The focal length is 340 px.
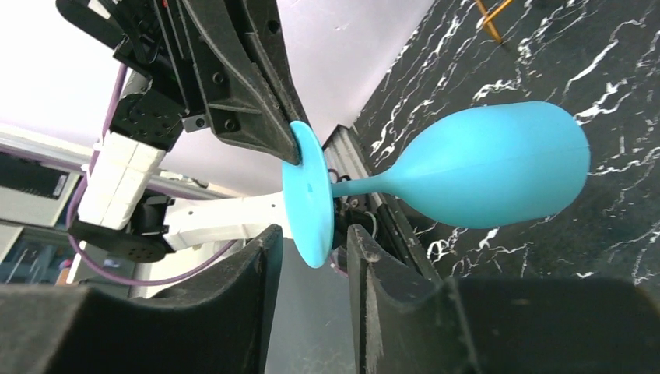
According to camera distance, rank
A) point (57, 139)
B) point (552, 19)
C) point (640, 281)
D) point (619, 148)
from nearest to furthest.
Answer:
point (640, 281), point (619, 148), point (552, 19), point (57, 139)

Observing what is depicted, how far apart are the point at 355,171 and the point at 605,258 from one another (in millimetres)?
439

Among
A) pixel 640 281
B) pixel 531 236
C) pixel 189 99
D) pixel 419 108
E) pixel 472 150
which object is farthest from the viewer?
pixel 419 108

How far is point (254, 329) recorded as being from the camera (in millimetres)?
99

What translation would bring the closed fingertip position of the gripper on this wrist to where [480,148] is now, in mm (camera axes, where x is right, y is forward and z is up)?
(88, 31, 40)

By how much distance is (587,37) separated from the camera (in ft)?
1.195

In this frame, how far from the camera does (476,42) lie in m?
0.498

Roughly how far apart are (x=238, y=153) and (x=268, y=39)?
601 mm

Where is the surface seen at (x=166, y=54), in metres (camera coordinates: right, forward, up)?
(-0.139, 0.284, 0.115)

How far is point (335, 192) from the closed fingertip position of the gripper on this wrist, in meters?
0.039

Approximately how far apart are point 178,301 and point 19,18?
0.691m

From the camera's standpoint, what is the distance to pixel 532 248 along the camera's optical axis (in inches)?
13.82

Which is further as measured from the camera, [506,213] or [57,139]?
[57,139]

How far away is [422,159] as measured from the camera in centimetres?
18.8

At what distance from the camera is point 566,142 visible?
19.0 cm

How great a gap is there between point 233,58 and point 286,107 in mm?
39

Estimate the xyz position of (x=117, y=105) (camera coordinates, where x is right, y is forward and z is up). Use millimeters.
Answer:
(-187, 293, 74)

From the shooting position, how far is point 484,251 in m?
0.396

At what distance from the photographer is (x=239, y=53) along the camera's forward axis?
180mm

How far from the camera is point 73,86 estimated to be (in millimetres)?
588

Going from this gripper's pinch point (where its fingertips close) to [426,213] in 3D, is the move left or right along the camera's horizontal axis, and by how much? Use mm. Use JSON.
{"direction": "right", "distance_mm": 65}

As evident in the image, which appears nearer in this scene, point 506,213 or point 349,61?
point 506,213

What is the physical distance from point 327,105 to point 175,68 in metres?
0.546

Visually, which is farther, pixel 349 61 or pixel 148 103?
pixel 349 61

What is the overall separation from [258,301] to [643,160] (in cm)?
35.8

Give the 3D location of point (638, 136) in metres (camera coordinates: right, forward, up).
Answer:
(0.278, 0.301, 0.048)

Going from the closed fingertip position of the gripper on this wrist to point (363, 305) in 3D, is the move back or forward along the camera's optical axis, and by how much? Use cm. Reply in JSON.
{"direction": "back", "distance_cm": 5.3}
